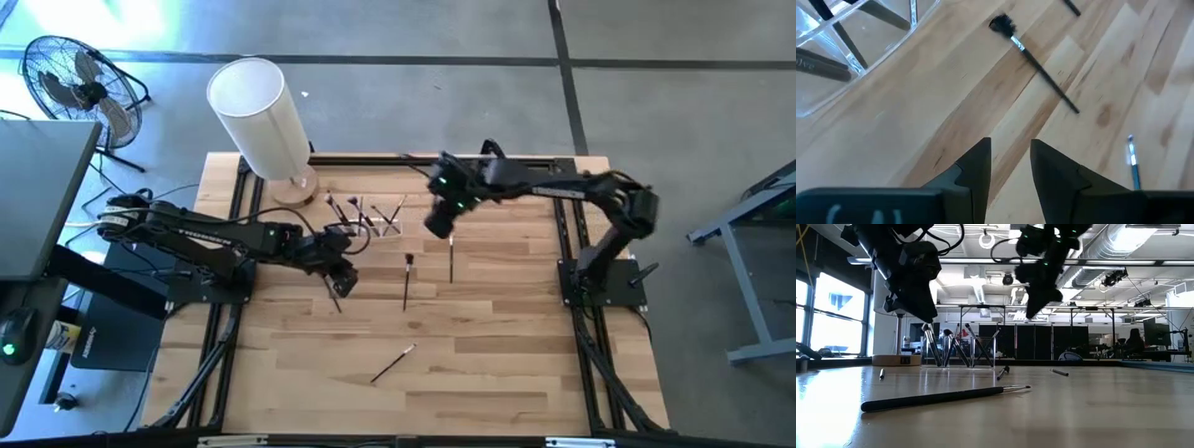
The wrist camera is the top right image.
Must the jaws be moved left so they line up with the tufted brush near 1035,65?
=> No
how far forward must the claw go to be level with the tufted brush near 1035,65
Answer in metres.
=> 0.153 m
